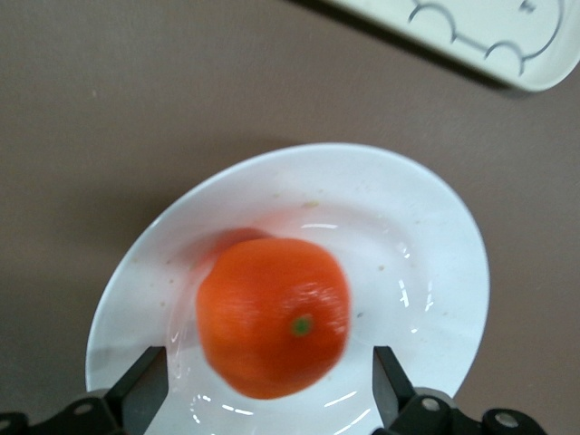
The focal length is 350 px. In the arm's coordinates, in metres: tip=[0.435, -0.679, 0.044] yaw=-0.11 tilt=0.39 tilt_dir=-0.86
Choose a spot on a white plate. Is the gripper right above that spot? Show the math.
White plate: at (403, 237)
Going straight down, the gripper lands at: (270, 354)
Offset right in the picture ≈ 0.090 m
Offset up in the picture ≈ 0.033 m
Picture right, in the arm's axes = (cos(yaw), sin(yaw)) = (cos(-0.11), sin(-0.11)) = (0.994, -0.110)
Picture up, in the arm's axes = (-sin(yaw), cos(yaw)) = (0.110, 0.994)
Move = offset right × picture right + offset up × picture up = 0.090 × (0.994, -0.110) + 0.033 × (0.110, 0.994) = (0.093, 0.023) m
Target = tip + move = (0.435, -0.679) + (0.093, 0.023) = (0.528, -0.656) m
Length of the move = √(0.093² + 0.023²) = 0.096 m
Lined up (within 0.02 m)? 0.096 ≥ 0.02, so no
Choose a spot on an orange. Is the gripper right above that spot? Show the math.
Orange: at (273, 304)
Going straight down, the gripper lands at: (270, 354)
Offset right in the picture ≈ 0.000 m
Offset up in the picture ≈ 0.034 m
Picture right, in the arm's axes = (cos(yaw), sin(yaw)) = (cos(-0.11), sin(-0.11)) = (0.994, -0.110)
Picture up, in the arm's axes = (-sin(yaw), cos(yaw)) = (0.110, 0.994)
Move = offset right × picture right + offset up × picture up = 0.000 × (0.994, -0.110) + 0.034 × (0.110, 0.994) = (0.004, 0.034) m
Target = tip + move = (0.435, -0.679) + (0.004, 0.034) = (0.439, -0.645) m
Length of the move = √(0.004² + 0.034²) = 0.034 m
Lined up (within 0.02 m)? 0.034 ≥ 0.02, so no
